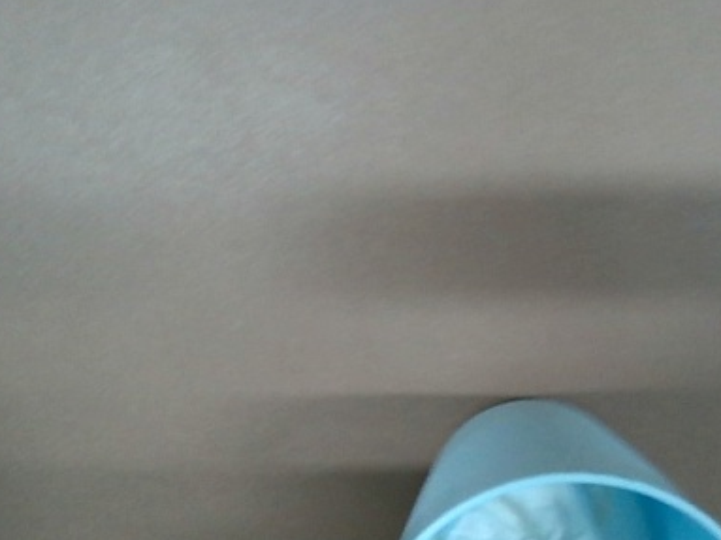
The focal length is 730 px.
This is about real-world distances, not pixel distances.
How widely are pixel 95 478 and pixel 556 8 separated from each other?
0.612 ft

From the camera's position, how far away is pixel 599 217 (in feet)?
0.65

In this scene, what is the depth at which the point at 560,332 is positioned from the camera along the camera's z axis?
20.2cm

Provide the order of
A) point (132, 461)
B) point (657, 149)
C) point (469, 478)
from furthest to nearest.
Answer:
point (132, 461), point (657, 149), point (469, 478)

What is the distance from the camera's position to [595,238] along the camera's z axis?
0.651 ft

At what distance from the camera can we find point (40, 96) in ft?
0.68

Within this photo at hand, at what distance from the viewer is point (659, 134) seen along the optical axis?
19.3cm

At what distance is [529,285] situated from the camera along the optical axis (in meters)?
0.20

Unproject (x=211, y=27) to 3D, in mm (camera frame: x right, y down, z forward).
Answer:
(-38, -63, 202)

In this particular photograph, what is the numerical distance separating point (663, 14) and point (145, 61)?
0.447 feet

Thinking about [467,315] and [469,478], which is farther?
[467,315]

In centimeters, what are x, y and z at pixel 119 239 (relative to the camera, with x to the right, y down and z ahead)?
(-6.6, -0.8, 21.1)

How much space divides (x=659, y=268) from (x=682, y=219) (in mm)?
15

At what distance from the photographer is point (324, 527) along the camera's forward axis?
0.710 ft

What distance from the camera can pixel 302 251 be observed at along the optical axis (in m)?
0.21

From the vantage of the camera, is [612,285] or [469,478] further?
[612,285]

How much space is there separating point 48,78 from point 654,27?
6.31 inches

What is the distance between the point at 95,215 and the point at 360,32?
88 mm

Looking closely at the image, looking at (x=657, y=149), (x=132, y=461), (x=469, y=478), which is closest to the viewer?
(x=469, y=478)

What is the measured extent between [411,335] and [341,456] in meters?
0.04

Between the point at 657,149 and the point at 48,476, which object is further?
the point at 48,476

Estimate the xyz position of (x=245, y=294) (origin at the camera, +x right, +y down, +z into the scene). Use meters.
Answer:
(-0.032, 0.007, 0.210)

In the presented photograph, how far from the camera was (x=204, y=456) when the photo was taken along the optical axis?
21.7 centimetres
